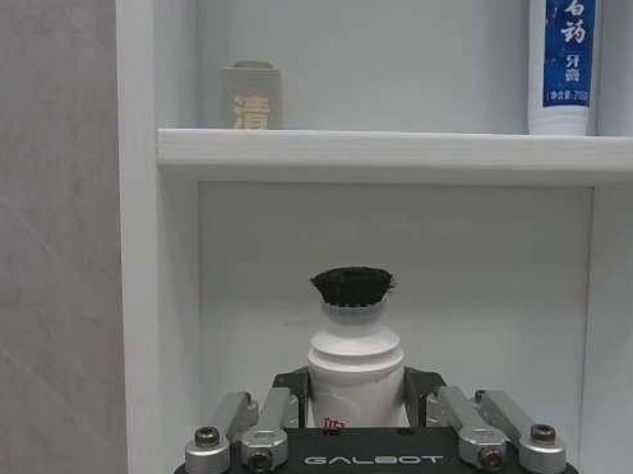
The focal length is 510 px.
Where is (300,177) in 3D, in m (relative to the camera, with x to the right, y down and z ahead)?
(-0.009, -0.035, 0.302)

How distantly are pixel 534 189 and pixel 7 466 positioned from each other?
416 millimetres

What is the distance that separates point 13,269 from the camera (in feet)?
1.136

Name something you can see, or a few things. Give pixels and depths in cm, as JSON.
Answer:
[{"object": "white bottle", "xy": [354, 362], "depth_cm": 20.5}]

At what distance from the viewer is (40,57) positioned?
13.46 inches

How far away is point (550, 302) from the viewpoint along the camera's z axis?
34.1 centimetres

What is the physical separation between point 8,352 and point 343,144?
0.279 metres

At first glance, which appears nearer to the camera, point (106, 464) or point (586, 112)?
point (586, 112)

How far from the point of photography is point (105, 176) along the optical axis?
0.343 meters

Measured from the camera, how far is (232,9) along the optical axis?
333 mm

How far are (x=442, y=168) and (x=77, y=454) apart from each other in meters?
0.313

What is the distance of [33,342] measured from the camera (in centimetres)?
34.7

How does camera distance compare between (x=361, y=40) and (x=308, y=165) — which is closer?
(x=308, y=165)

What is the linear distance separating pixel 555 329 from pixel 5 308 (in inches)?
14.99

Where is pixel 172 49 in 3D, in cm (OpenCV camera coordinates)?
(-7.5, -9.8, 27.1)

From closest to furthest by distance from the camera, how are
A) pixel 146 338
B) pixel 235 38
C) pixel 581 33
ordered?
pixel 146 338, pixel 581 33, pixel 235 38

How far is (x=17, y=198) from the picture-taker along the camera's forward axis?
13.58 inches

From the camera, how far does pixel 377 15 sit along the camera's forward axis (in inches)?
13.15
